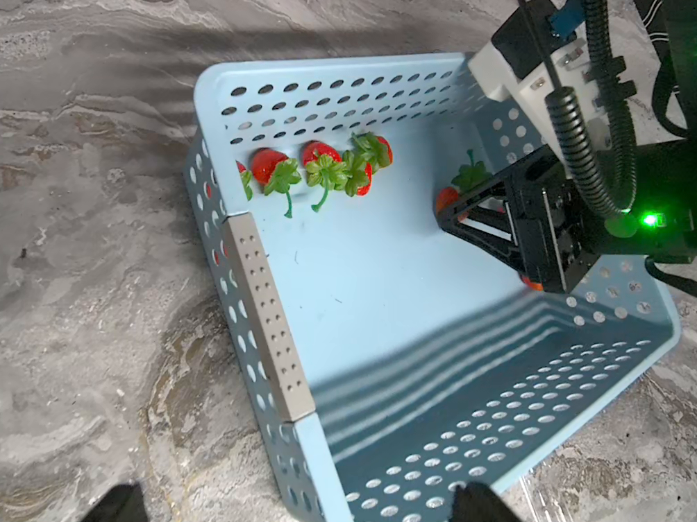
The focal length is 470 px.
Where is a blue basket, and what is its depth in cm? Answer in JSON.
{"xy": [459, 371], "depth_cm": 33.1}
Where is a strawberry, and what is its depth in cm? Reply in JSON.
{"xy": [321, 157], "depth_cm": 30.2}
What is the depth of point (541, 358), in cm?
34.6
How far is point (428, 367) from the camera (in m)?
0.319
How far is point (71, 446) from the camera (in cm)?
21.4
